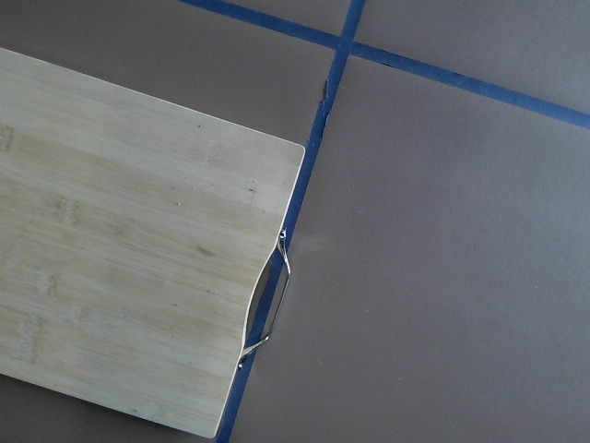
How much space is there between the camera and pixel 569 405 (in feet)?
1.140

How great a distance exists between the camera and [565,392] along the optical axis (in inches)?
13.65

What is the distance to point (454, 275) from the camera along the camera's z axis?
13.44 inches

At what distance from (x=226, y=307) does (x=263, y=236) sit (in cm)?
6.3

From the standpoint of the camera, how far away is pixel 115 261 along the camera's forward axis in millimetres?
330

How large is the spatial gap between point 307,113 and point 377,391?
0.231 meters

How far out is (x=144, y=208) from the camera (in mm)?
328

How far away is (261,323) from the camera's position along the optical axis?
1.127 ft

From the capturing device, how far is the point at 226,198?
0.327m

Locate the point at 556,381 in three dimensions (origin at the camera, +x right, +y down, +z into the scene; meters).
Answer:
(0.212, 0.132, 0.346)

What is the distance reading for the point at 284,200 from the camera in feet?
1.074

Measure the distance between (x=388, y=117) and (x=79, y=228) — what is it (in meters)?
0.255

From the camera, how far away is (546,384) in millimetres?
347

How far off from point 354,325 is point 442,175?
0.138 m

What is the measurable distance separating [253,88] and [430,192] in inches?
6.35

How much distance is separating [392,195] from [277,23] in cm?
16.1

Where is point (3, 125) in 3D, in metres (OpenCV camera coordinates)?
(-0.225, -0.072, 0.326)

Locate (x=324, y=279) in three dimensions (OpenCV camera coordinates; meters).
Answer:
(0.022, 0.047, 0.342)
